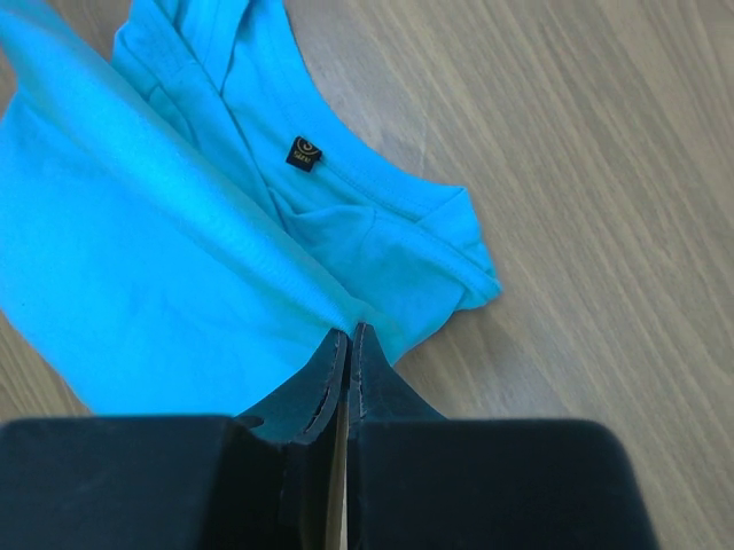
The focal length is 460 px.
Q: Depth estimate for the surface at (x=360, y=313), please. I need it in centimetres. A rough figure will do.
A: Approx. 16 centimeters.
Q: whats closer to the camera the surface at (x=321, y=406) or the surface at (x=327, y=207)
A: The surface at (x=321, y=406).
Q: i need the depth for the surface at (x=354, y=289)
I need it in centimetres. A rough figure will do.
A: Approx. 24 centimeters.
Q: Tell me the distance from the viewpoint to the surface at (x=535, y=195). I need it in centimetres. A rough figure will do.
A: Approx. 23 centimeters.
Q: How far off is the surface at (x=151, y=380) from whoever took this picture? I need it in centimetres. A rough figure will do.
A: Approx. 23 centimeters.
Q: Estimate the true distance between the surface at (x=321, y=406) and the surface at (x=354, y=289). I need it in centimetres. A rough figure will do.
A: Approx. 16 centimeters.
